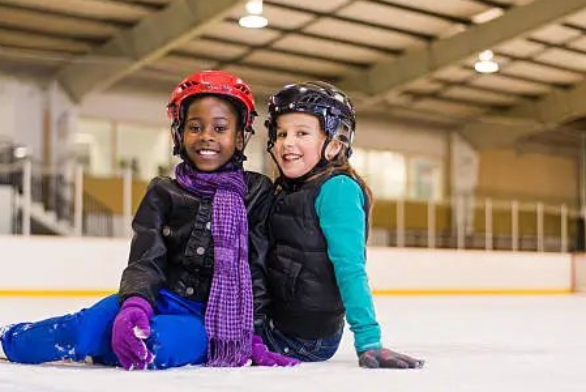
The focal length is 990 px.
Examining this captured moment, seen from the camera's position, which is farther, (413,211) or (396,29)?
(396,29)

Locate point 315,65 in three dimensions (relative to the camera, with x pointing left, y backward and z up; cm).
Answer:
(-48, -2143, 280)

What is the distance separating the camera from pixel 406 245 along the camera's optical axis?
52.8 ft

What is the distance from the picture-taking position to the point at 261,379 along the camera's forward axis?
2.93m

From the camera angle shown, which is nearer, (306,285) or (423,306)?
(306,285)

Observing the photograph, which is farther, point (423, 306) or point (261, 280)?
point (423, 306)

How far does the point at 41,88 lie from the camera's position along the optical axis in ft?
57.1

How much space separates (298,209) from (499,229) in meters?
14.5

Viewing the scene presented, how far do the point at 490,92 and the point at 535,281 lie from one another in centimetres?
741

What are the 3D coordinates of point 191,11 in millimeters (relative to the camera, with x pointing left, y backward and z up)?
(1726, -16902, 3129)

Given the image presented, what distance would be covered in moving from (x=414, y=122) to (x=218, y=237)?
1709cm

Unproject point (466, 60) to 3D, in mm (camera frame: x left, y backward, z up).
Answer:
(-3460, -19828, 2691)

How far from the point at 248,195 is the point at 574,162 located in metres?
18.6

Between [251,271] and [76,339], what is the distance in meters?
0.64

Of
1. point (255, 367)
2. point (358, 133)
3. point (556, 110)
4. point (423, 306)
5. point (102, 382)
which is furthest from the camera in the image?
point (556, 110)

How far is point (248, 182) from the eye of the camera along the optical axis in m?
3.53

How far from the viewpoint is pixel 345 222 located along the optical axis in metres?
3.31

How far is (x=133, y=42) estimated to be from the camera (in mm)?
18148

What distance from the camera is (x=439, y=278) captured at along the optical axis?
16.5m

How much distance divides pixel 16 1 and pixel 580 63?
12389 millimetres

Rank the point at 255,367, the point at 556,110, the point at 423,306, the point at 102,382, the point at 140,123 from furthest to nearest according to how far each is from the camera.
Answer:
the point at 556,110
the point at 140,123
the point at 423,306
the point at 255,367
the point at 102,382

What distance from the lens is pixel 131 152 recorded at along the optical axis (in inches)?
611

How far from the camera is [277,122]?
137 inches
